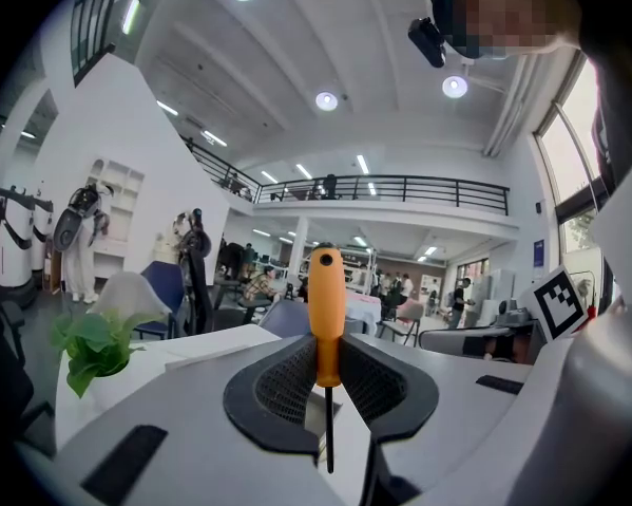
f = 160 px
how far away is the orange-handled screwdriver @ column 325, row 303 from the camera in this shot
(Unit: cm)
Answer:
9.8 cm.
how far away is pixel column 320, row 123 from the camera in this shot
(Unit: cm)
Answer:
463.7 cm.
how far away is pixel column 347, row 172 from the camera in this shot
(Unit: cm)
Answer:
648.9 cm.
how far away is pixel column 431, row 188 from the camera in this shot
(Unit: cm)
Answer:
313.3 cm.
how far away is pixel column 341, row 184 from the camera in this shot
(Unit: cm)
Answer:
432.8 cm.
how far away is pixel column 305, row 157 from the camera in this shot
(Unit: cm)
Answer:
600.1 cm.
